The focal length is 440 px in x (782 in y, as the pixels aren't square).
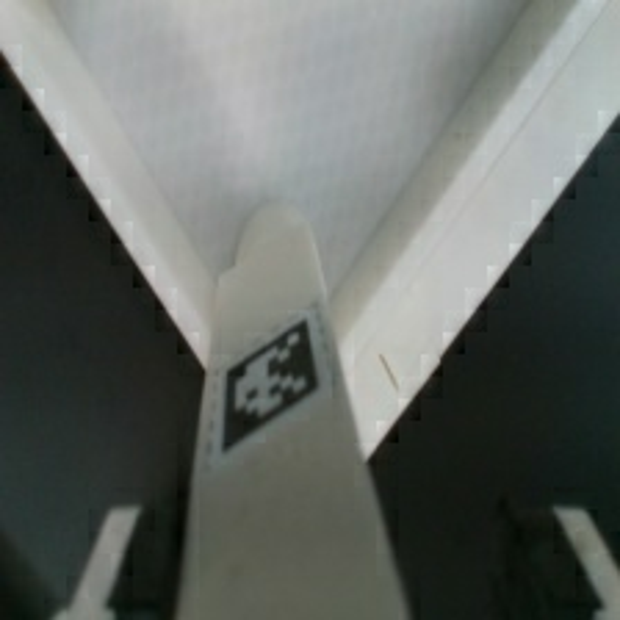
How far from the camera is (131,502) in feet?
0.616

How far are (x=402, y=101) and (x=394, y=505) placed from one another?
0.103 metres

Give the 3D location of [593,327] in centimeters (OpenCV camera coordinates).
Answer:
(12.3, 0.6, 19.4)

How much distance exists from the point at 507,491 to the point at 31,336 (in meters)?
0.208

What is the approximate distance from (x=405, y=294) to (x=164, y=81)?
0.093 metres

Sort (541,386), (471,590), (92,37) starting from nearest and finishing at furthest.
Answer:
(92,37) < (541,386) < (471,590)

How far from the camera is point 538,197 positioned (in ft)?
0.493

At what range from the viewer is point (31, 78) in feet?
0.395

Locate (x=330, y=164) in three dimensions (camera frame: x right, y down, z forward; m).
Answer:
(0.006, -0.030, 0.163)

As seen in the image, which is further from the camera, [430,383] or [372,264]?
[430,383]

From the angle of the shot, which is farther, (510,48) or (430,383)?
(430,383)

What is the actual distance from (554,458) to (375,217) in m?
0.114

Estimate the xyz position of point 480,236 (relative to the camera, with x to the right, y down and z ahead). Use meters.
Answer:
(0.057, -0.013, 0.151)

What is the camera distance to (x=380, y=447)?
19.4cm

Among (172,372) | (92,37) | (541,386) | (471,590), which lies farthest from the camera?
(471,590)

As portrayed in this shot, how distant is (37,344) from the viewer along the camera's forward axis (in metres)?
0.169

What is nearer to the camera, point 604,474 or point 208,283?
point 208,283

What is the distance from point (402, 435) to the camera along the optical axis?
194 millimetres

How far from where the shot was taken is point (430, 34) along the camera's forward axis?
15.7 centimetres

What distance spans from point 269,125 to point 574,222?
0.127 meters

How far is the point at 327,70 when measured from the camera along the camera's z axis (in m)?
0.156

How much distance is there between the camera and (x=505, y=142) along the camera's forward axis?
5.55 inches

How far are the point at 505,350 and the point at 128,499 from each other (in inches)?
6.55
